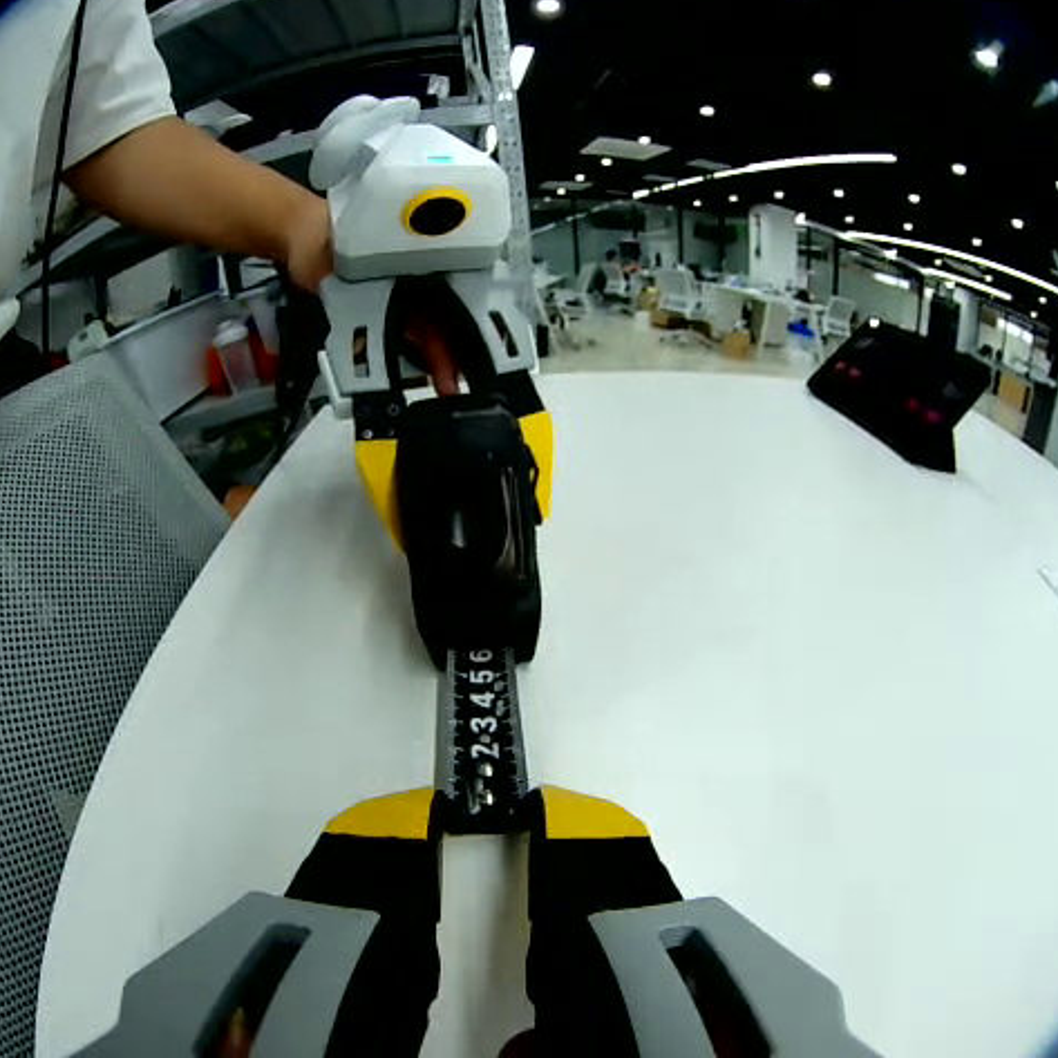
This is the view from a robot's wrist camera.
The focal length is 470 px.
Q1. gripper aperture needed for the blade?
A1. Probably around 2.5 cm.

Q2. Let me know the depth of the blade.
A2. About 11.5 cm.

